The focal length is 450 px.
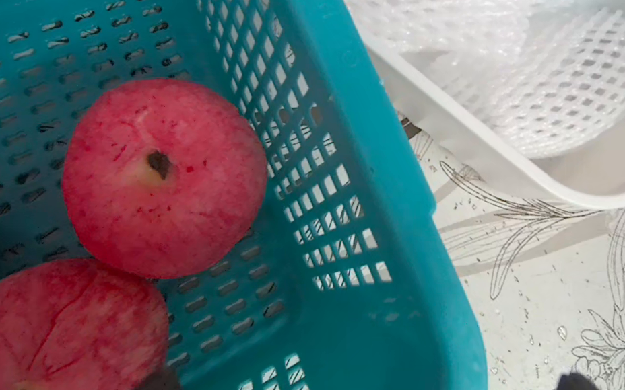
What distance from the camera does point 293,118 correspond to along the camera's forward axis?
167mm

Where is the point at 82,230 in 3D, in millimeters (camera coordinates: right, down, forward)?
(-73, 10, 161)

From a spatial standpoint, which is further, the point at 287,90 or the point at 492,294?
the point at 492,294

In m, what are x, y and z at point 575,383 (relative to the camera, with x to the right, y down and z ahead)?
(0.051, 0.034, 0.086)

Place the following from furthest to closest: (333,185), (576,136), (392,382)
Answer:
1. (576,136)
2. (333,185)
3. (392,382)

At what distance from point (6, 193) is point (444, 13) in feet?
0.672

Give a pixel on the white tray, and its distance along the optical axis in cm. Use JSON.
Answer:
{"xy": [621, 180], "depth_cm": 18.5}

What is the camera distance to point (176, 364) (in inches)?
8.71

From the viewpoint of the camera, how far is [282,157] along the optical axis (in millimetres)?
192

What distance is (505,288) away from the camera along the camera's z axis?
235 millimetres

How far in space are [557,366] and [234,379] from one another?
6.41 inches

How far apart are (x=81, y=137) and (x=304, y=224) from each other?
0.286 feet

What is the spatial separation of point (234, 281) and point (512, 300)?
0.143 meters

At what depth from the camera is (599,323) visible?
9.28 inches

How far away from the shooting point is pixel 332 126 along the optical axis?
14.0cm

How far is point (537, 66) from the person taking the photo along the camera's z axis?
0.191 meters

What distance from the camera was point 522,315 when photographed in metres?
0.234
